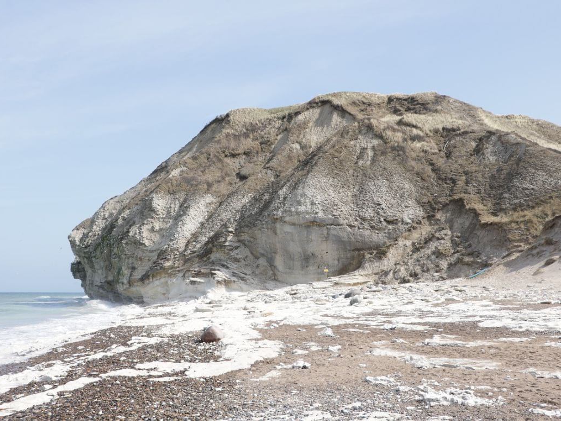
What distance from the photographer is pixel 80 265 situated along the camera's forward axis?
147 ft

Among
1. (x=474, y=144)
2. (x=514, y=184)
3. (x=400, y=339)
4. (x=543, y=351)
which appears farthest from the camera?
(x=474, y=144)

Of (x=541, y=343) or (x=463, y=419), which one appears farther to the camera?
(x=541, y=343)

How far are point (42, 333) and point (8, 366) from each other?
21.4 feet

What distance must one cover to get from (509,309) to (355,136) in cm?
2019

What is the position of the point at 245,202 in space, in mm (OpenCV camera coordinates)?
(-2052, -474, 31824)

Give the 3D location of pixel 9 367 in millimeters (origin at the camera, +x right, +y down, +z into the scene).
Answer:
(-5551, 3210, 11155)

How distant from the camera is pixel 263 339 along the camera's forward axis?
11386 millimetres

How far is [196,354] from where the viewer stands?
33.2 feet

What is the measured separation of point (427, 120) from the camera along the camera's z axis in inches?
1392

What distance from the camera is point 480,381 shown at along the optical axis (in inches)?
281

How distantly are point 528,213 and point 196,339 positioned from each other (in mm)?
18452

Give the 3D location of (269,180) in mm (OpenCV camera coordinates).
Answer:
(-703, -1831, 33618)

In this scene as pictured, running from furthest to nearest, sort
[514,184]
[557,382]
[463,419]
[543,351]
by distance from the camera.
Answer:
[514,184] → [543,351] → [557,382] → [463,419]

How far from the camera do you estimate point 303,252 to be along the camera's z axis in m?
27.8

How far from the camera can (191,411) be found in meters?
6.43

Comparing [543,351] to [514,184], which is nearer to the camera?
[543,351]

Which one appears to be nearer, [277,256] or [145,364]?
[145,364]

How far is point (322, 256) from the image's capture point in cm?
2761

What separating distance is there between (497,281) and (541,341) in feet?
34.5

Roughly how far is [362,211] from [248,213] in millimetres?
6175

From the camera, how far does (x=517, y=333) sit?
34.2ft

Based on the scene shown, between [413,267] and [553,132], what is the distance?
19593 millimetres
